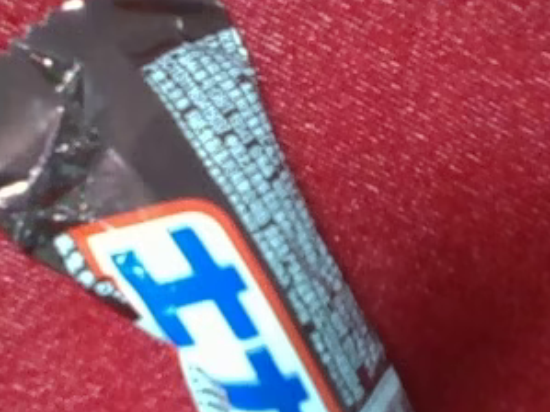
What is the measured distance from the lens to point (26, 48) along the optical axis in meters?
0.141

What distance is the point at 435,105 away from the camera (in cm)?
16.6

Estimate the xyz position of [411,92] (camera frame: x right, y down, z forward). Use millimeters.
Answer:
(20, -16, 165)

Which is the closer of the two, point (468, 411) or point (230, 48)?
point (230, 48)

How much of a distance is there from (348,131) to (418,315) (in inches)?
1.20

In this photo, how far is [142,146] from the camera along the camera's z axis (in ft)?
0.453

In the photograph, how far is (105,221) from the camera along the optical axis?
5.33 inches

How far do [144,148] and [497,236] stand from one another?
0.201ft

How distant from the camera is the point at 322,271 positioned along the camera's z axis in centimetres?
15.0

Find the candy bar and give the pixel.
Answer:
(245,383)

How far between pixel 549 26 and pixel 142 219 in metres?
0.071

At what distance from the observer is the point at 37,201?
13.7 centimetres

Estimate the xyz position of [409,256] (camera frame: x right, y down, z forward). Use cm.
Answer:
(2.0, 0.8, 16.9)

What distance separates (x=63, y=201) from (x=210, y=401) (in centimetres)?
3.9

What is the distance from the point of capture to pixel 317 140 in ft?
0.536

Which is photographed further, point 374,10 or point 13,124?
point 374,10

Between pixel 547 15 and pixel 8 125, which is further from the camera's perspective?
pixel 547 15

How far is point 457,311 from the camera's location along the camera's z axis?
172mm
